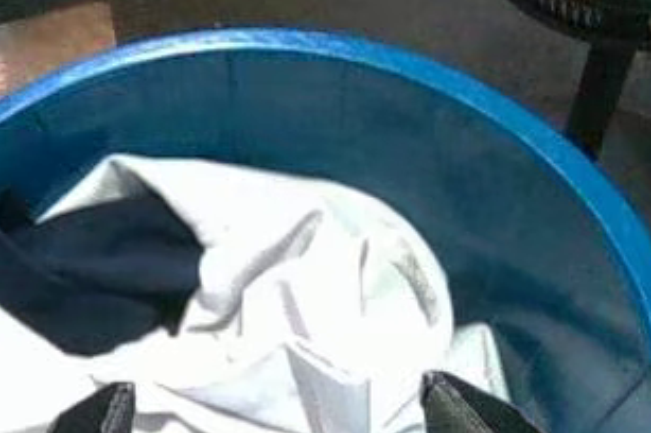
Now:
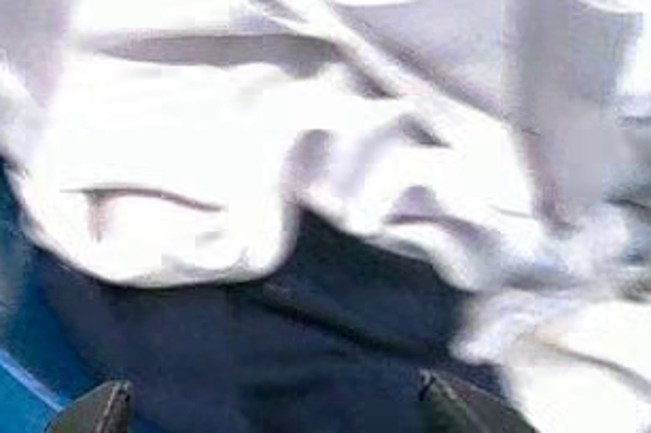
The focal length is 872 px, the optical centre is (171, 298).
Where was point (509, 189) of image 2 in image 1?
out of view
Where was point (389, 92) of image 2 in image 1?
out of view
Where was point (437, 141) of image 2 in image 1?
out of view
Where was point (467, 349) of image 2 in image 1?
out of view
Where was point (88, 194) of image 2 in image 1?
out of view
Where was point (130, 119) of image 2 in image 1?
out of view
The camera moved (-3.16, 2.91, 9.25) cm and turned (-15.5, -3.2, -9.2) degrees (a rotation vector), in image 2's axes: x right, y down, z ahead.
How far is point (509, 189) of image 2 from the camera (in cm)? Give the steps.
Same point in image 1: out of view, so can't triangulate
Depth by eye: about 26.1 cm
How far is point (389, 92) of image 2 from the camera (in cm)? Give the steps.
Same point in image 1: out of view, so can't triangulate
Depth by eye: about 26.9 cm
